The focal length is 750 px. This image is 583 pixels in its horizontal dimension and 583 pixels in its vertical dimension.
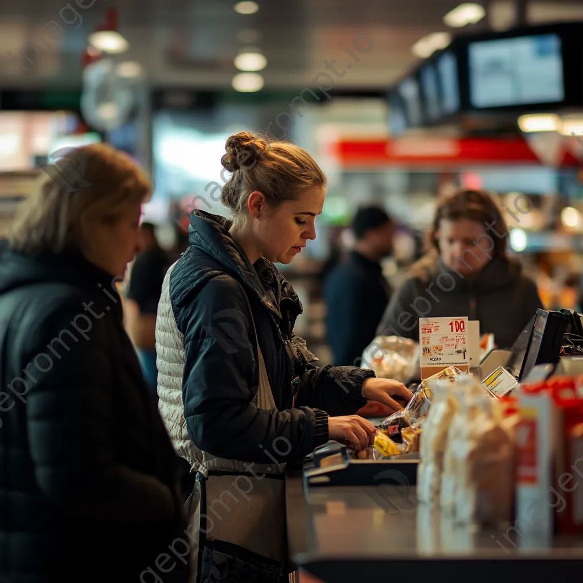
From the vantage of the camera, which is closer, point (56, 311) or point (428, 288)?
point (56, 311)

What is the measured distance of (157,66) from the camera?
10.2 metres

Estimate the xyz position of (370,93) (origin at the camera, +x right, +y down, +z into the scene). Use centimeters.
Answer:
(124, -313, 1176)

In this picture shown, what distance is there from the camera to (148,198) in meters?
1.63

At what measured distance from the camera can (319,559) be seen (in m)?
1.34

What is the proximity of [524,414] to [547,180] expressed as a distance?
35.8 feet

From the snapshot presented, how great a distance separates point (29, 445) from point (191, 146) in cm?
1113

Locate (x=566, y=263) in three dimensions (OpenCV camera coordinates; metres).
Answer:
(3.11, -0.31, 8.44)

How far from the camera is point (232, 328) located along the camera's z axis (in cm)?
182

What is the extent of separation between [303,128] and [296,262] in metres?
3.24

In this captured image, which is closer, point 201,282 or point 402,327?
point 201,282

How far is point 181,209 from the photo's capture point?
10945mm

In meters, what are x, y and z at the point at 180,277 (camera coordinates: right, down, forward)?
(-0.29, -0.04, 1.93)

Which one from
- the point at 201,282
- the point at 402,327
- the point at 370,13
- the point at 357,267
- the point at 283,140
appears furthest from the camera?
the point at 370,13

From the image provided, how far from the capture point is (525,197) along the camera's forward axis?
8656 millimetres

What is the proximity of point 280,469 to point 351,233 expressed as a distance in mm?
3220

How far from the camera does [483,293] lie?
336 centimetres

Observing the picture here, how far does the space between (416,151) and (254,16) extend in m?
4.16

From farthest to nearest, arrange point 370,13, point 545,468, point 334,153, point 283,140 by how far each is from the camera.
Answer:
point 334,153, point 370,13, point 283,140, point 545,468

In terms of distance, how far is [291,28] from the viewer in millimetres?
7969

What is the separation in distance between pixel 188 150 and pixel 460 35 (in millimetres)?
7346

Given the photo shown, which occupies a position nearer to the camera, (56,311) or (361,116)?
(56,311)

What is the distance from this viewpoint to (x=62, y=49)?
9.10m
